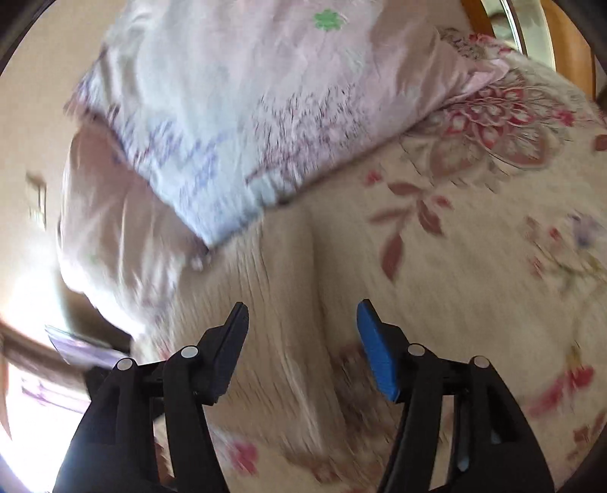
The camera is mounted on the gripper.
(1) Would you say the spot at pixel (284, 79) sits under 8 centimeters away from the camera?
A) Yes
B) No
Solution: B
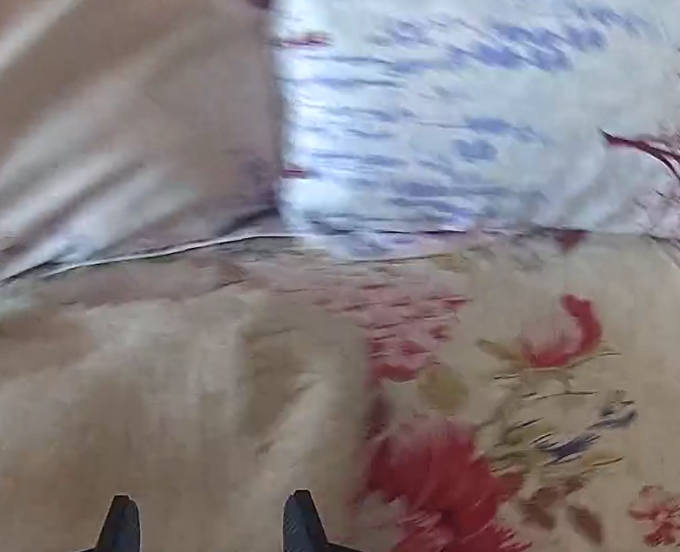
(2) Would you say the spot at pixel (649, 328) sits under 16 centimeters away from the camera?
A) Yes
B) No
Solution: B
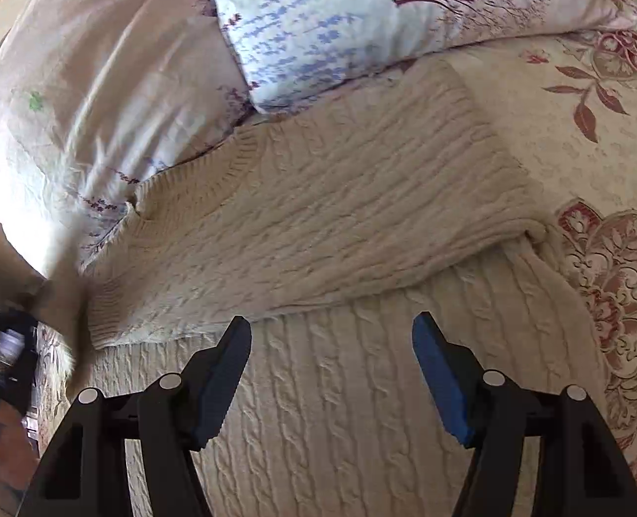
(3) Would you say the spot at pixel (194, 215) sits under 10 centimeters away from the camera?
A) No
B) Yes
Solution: A
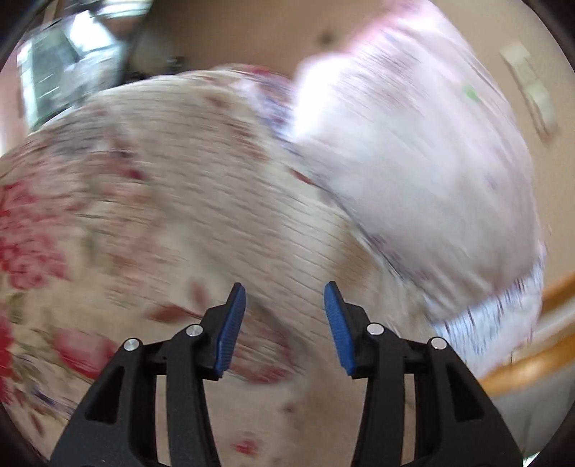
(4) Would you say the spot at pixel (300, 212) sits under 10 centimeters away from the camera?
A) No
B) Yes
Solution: A
